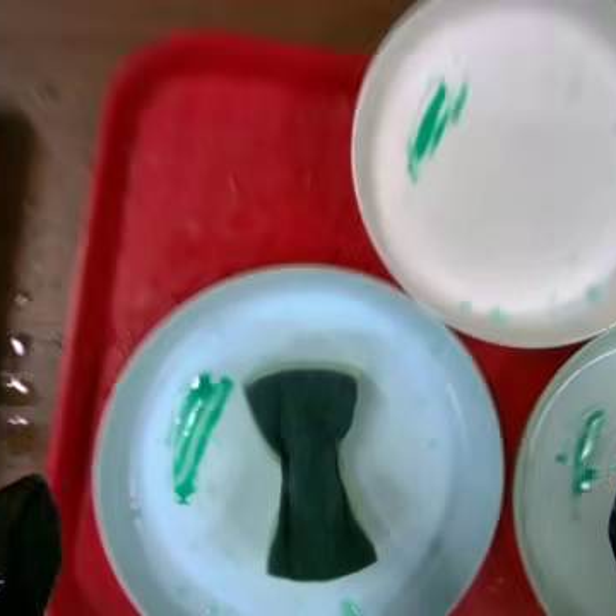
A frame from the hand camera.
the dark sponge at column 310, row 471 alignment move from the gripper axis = 1.0 cm to the left, 9.7 cm down.
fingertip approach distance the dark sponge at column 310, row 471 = 11.5 cm.
